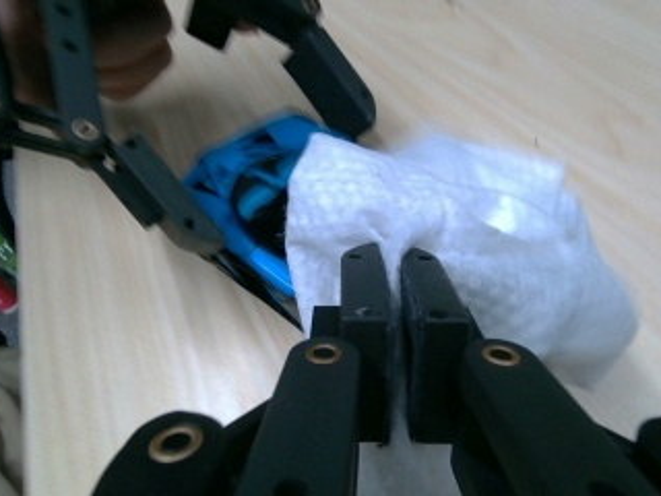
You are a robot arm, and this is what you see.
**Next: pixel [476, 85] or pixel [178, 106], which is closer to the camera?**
pixel [476, 85]

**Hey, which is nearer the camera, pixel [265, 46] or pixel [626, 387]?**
pixel [626, 387]

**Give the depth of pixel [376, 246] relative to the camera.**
around 10.6 cm

